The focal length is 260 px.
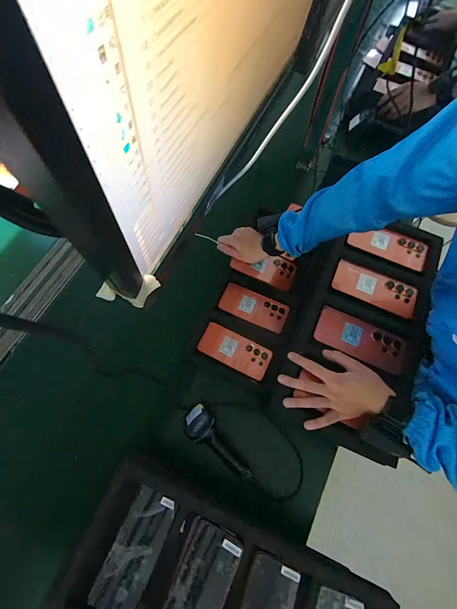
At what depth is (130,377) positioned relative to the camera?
0.582m

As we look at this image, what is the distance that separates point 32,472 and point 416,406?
2.056ft

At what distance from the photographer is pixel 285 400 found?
0.465 metres

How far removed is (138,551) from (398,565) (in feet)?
4.460

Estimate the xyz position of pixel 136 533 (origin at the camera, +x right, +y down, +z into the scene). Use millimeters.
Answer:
(-158, 390, 444)

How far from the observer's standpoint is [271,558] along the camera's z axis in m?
0.435

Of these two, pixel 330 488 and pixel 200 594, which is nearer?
pixel 200 594

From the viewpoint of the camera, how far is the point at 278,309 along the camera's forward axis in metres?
0.667

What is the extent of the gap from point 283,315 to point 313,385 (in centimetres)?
22.7

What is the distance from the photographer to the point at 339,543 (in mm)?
1222

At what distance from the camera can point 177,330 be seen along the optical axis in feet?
2.033

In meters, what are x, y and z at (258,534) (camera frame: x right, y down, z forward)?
(0.050, 0.392, 0.448)

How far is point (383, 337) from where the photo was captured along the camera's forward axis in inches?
20.23

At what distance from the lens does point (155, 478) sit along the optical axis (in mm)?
480

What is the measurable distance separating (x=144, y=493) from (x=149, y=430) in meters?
0.116

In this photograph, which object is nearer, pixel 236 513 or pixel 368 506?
pixel 236 513

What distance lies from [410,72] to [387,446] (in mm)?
1156

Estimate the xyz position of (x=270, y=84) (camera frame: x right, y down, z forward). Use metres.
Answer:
(0.043, -0.225, 0.263)

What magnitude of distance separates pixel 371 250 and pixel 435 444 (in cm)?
38.3

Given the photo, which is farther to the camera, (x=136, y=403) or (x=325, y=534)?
(x=325, y=534)

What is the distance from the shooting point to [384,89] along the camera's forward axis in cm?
79.4

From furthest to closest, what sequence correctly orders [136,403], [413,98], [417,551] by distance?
1. [417,551]
2. [413,98]
3. [136,403]

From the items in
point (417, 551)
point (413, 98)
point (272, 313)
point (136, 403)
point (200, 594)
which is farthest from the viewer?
point (417, 551)
